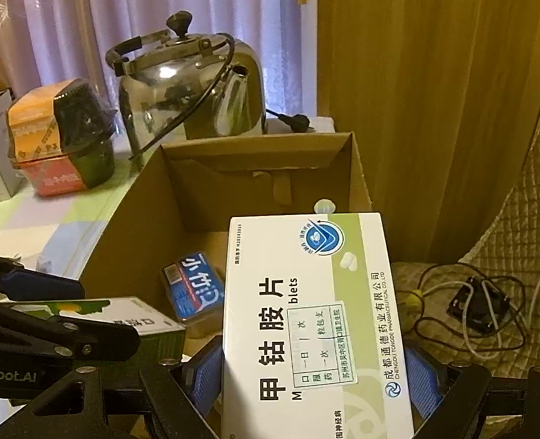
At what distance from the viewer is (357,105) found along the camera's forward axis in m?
0.69

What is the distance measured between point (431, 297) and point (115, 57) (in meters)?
0.72

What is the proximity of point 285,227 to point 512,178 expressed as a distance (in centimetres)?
84.7

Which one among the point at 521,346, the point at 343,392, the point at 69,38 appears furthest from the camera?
the point at 69,38

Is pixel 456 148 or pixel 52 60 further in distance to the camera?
pixel 52 60

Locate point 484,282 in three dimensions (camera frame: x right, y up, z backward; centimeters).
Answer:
(45.4, -12.8, -70.1)

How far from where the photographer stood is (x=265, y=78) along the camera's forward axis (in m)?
1.47

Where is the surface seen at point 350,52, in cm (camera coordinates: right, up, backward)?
(13.5, 30.5, -62.3)

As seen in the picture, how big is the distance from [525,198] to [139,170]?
0.73 m

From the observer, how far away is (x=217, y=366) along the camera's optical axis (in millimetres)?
116

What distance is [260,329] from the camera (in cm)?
12.8

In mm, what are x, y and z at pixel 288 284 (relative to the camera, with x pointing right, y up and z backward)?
(7, -24, -138)

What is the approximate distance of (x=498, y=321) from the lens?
645 mm

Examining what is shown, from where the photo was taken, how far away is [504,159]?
2.424 feet

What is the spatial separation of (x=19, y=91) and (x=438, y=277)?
1.85 metres

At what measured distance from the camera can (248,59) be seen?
19.38 inches

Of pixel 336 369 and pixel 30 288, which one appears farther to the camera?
pixel 30 288

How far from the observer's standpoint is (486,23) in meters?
0.55

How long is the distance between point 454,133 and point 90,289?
2.377 ft

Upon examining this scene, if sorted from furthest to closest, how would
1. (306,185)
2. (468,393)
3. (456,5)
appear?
(456,5)
(306,185)
(468,393)

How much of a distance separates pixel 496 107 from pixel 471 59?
0.13 metres

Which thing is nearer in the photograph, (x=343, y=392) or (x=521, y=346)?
(x=343, y=392)

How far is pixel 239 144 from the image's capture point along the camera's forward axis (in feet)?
1.26
